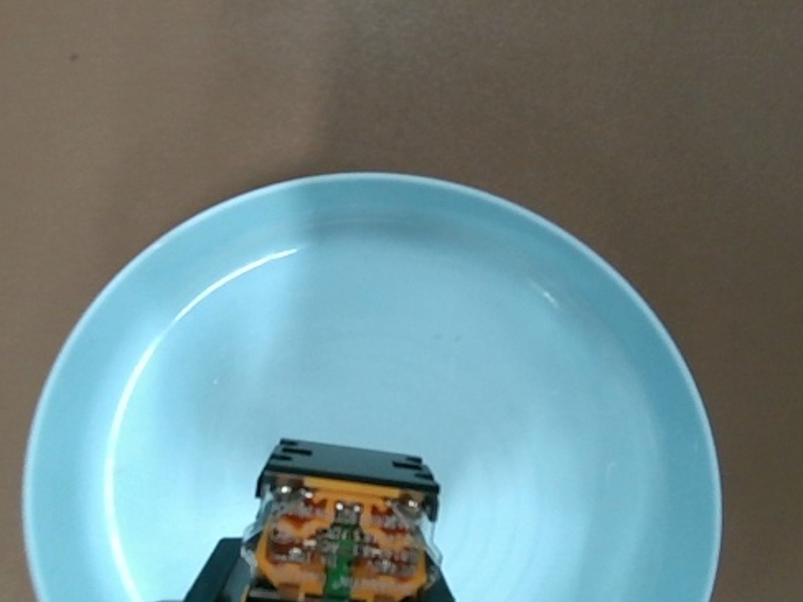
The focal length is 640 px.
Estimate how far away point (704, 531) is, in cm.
16.8
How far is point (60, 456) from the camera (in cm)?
17.8
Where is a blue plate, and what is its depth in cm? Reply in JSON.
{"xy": [398, 314], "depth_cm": 17.5}
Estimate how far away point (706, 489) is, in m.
0.167
